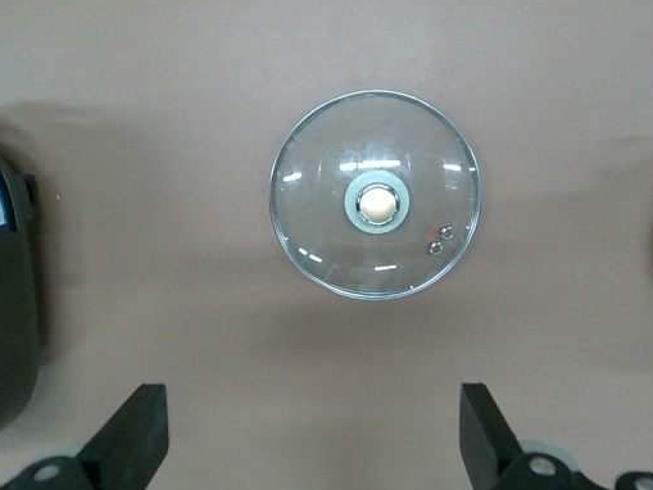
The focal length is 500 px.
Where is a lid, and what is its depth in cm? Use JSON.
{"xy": [375, 200], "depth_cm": 51.9}
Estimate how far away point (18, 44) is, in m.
0.549
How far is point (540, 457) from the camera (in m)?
0.105
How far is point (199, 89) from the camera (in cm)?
55.3
